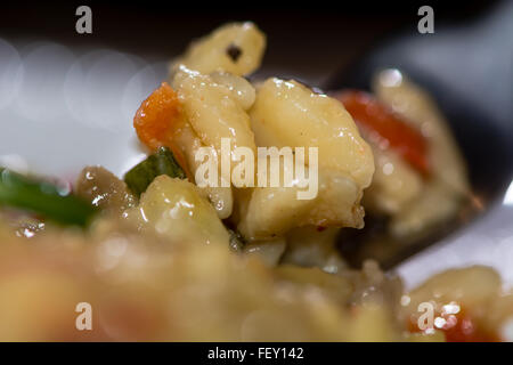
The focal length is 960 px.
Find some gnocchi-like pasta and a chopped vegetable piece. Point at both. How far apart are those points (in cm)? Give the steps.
Gnocchi-like pasta: pixel (178, 213), depth ≈ 11.6 cm
Chopped vegetable piece: pixel (160, 121), depth ≈ 12.6 cm
Gap in the image plane ≈ 1.2 cm
Depth gap = 12.6 − 11.6 = 1.0 cm
Straight-line distance = √(gap in the image plane² + depth gap²) = √(1.2² + 1.0²) = 1.6 cm
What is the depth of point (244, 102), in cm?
12.7
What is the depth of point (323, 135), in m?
0.123
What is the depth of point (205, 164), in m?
0.124
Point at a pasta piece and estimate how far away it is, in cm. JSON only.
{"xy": [334, 162], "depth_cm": 12.3}
